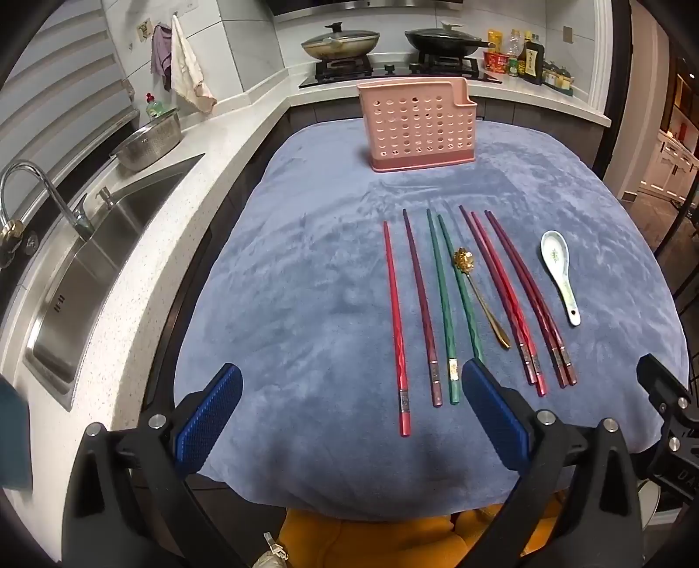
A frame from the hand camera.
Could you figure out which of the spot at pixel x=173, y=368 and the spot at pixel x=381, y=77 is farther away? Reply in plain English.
The spot at pixel x=381, y=77 sits farther back.
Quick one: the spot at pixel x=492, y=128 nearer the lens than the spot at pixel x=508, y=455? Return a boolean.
false
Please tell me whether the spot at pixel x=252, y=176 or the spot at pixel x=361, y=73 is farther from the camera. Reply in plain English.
The spot at pixel x=361, y=73 is further.
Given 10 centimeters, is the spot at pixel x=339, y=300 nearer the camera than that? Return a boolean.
false
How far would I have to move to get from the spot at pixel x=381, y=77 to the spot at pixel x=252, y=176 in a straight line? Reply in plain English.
Straight line: 62.0 centimeters.
